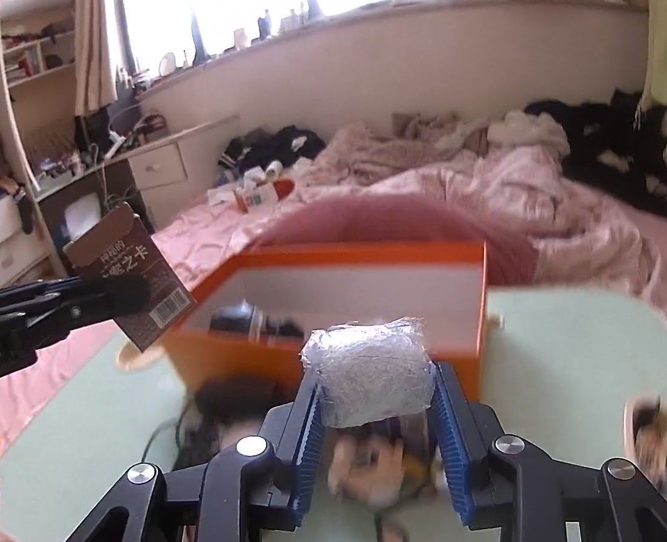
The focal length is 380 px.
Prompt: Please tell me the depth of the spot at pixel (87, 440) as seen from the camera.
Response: Estimated at 10.2 in.

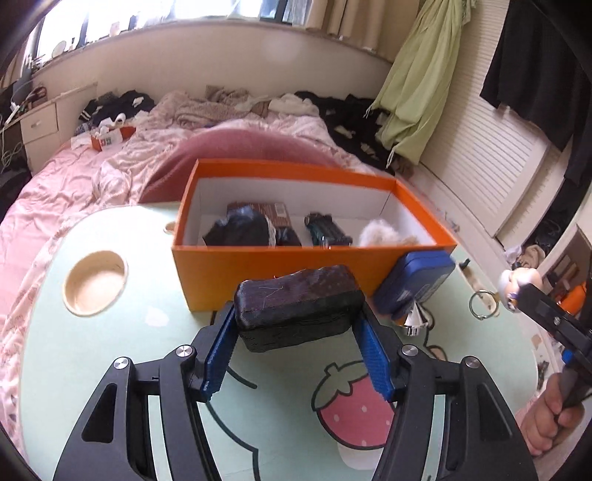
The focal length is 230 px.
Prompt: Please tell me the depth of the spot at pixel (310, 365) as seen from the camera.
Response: Estimated at 5.9 in.

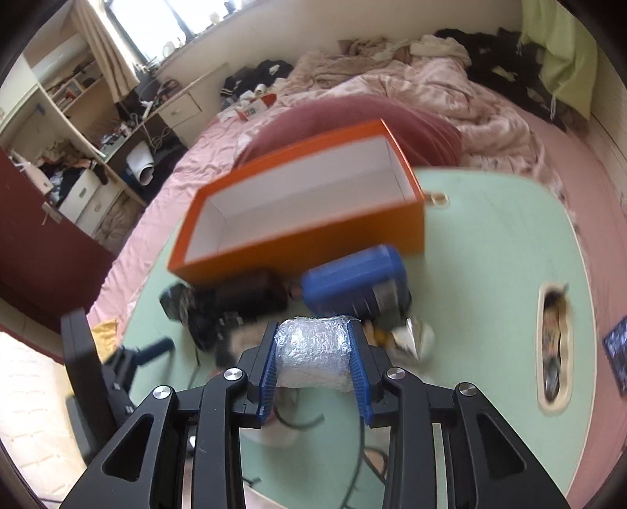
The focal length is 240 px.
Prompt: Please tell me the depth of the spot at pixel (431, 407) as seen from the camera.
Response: Estimated at 2.6 in.

